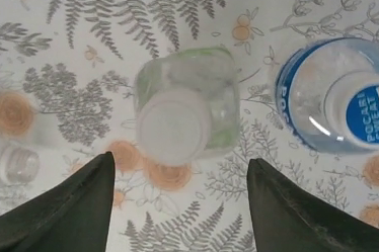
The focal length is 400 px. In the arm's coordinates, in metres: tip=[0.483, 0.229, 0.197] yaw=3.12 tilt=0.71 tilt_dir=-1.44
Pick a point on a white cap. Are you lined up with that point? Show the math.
White cap: pixel (175, 128)
Going straight down, the gripper lands at: (188, 148)
Offset right in the image ~ -0.005 m
Offset up in the image ~ 0.009 m
Image right, in the arm's axes = (cos(yaw), sin(yaw)) = (cos(3.12), sin(3.12)) = (-1.000, 0.022)
Image up, in the arm's axes = (-sin(yaw), cos(yaw)) = (-0.022, -1.000)
Move = offset right * image right + offset up * image up = -0.005 * (-1.000, 0.022) + 0.009 * (-0.022, -1.000) = (0.005, -0.009) m
Target = tip + move = (0.483, 0.229) + (0.005, -0.009) = (0.488, 0.220) m
Length of the move = sqrt(0.005**2 + (-0.009)**2) = 0.010 m
Lined up (within 0.02 m)? 0.010 < 0.02, so yes
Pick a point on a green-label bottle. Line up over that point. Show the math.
Green-label bottle: pixel (189, 102)
Going straight down, the gripper lands at: (188, 148)
Offset right in the image ~ 0.000 m
Offset up in the image ~ 0.020 m
Image right, in the arm's axes = (cos(yaw), sin(yaw)) = (cos(3.12), sin(3.12)) = (-1.000, 0.022)
Image up, in the arm's axes = (-sin(yaw), cos(yaw)) = (-0.022, -1.000)
Move = offset right * image right + offset up * image up = 0.000 * (-1.000, 0.022) + 0.020 * (-0.022, -1.000) = (0.000, -0.020) m
Target = tip + move = (0.483, 0.229) + (0.000, -0.020) = (0.483, 0.209) m
Length of the move = sqrt(0.000**2 + (-0.020)**2) = 0.02000 m
Lined up already (within 0.02 m)? 0.02000 >= 0.02, so no
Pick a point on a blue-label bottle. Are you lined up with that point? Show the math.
Blue-label bottle: pixel (335, 96)
Going straight down, the gripper lands at: (188, 148)
Offset right in the image ~ 0.063 m
Offset up in the image ~ 0.022 m
Image right, in the arm's axes = (cos(yaw), sin(yaw)) = (cos(3.12), sin(3.12)) = (-1.000, 0.022)
Image up, in the arm's axes = (-sin(yaw), cos(yaw)) = (-0.022, -1.000)
Move = offset right * image right + offset up * image up = 0.063 * (-1.000, 0.022) + 0.022 * (-0.022, -1.000) = (-0.063, -0.021) m
Target = tip + move = (0.483, 0.229) + (-0.063, -0.021) = (0.420, 0.208) m
Length of the move = sqrt((-0.063)**2 + (-0.021)**2) = 0.066 m
Lined up (within 0.02 m)? 0.066 >= 0.02, so no
